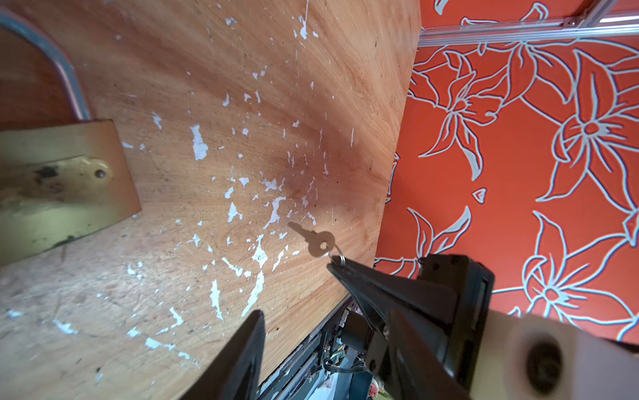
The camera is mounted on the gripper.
- How far must I translate sideways so my jaws align with the closed padlock located at (62, 183)? No need to be exact. Answer in a sentence.
- My estimate is 4 inches to the left.
- Find the depth of the closed padlock located at (62, 183). No need to be exact. Answer in a sentence.
- I'd say 3 inches.
